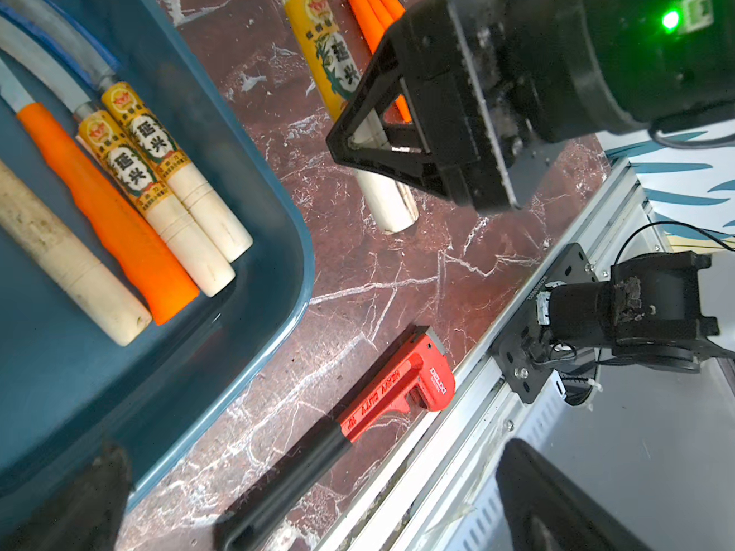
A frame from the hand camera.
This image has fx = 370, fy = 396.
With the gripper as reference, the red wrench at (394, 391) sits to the right.
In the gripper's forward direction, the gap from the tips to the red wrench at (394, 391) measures 16 cm.
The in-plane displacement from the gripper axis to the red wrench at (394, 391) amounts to 7 cm right and 15 cm down.
